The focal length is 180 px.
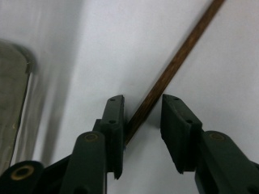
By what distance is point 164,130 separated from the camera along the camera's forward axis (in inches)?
3.54

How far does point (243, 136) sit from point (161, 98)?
0.191 feet

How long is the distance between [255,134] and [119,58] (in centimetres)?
9.9

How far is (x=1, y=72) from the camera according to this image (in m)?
0.08

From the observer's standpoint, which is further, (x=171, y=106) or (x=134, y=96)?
(x=134, y=96)

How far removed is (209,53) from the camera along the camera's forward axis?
0.339 feet

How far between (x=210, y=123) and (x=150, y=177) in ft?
0.17

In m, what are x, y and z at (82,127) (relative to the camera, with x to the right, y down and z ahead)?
(-0.030, 0.020, 0.113)

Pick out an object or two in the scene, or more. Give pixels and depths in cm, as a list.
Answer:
- thin dark brown chopstick (176,64): 10.5 cm

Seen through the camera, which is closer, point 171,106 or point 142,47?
point 171,106

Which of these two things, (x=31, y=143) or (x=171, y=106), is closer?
(x=171, y=106)

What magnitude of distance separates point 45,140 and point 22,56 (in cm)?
5.4

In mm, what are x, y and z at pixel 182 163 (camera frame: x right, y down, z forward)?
(22, 28, 73)

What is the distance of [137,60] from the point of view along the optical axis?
0.344 ft

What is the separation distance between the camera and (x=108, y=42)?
103 mm

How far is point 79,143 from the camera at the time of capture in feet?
0.21

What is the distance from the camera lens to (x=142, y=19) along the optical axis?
0.10 meters

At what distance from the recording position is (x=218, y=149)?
6.1 centimetres
